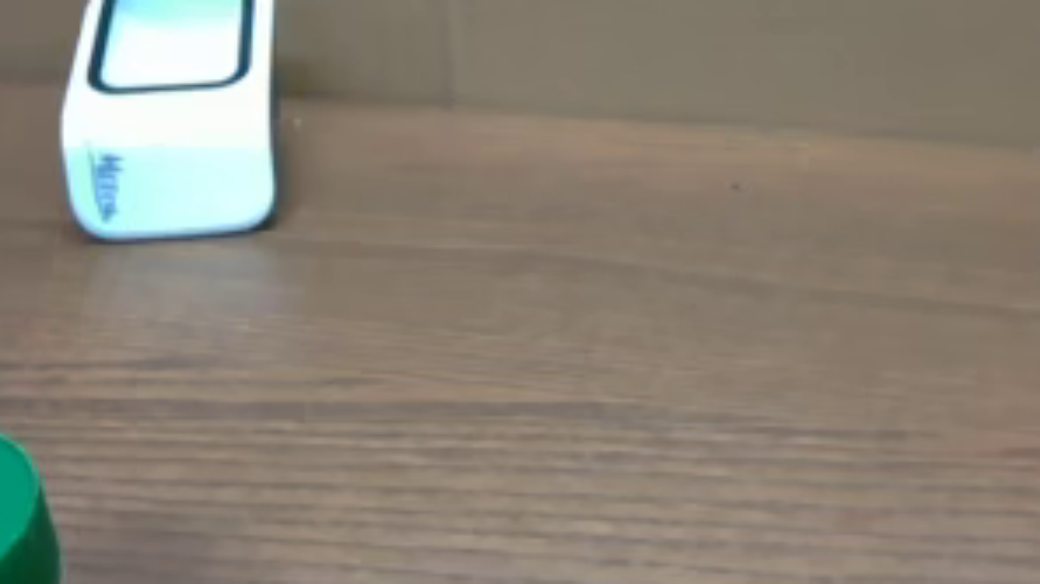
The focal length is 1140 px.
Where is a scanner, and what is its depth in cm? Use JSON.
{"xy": [176, 103], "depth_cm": 50.4}
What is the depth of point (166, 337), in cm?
44.9
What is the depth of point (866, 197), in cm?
56.1
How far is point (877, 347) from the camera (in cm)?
44.5
